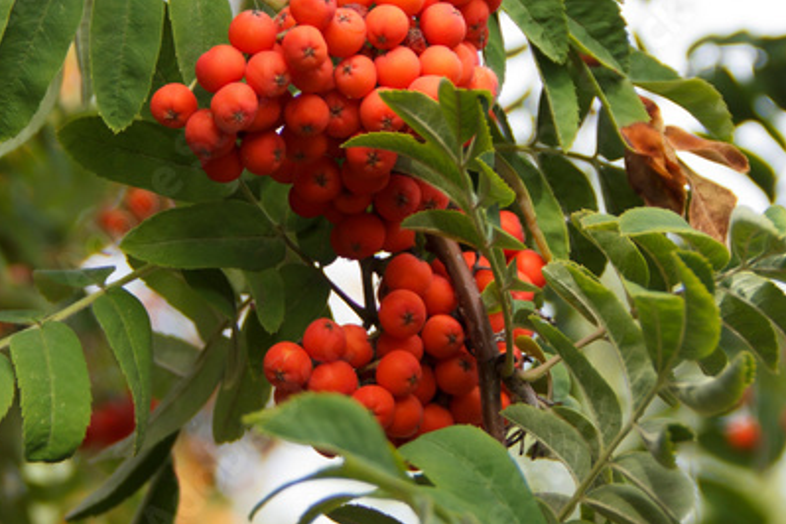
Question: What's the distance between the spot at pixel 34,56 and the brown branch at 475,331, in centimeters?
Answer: 11.2 centimeters

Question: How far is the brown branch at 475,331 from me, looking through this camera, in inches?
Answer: 15.2 inches

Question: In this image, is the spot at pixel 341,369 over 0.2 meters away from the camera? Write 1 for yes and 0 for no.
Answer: 1

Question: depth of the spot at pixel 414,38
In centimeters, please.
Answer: 38.8 centimeters

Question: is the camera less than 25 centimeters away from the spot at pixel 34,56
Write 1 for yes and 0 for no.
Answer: 0

